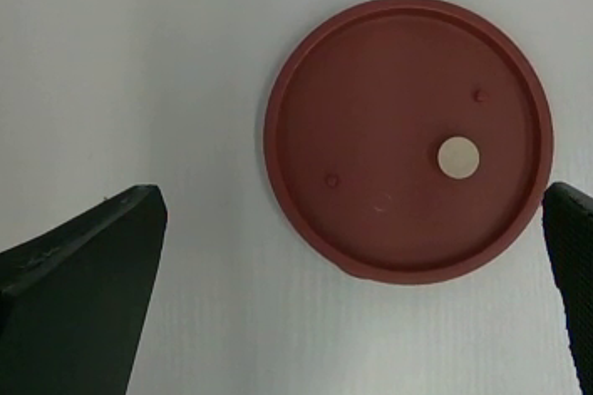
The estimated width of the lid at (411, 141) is 14.3 centimetres.
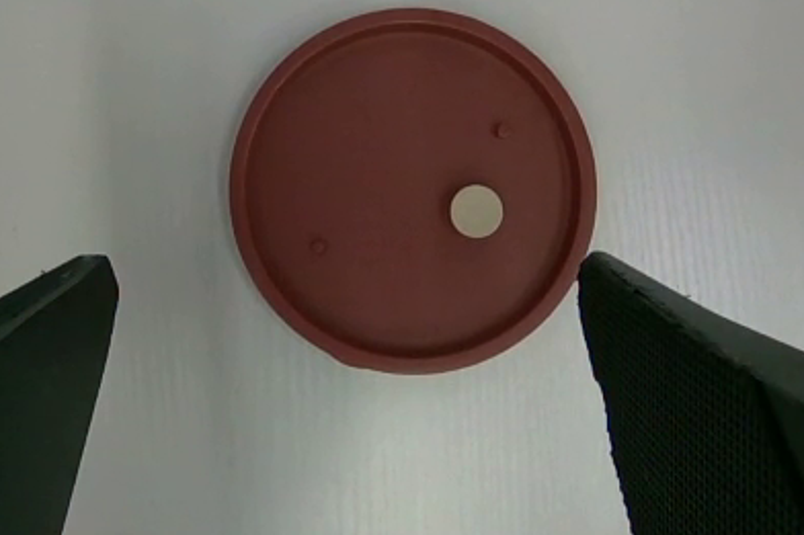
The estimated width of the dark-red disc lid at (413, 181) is 14.5 centimetres.
